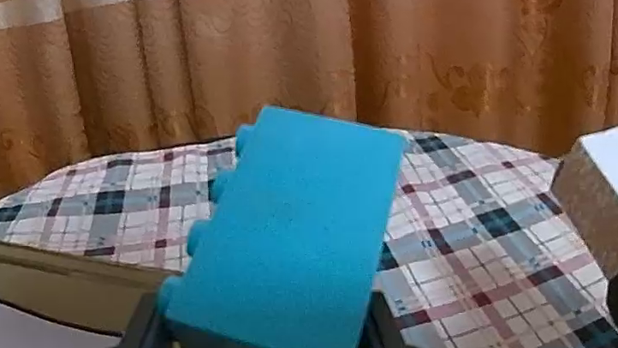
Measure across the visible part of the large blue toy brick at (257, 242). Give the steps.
True size: about 4.0 cm
Opposite edges: (193, 225), (374, 273)
Size in pixels = sqrt((374 - 193)^2 + (273 - 225)^2) = 187 px
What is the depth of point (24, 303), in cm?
25.1
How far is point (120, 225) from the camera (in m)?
0.34
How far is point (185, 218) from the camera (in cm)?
34.7
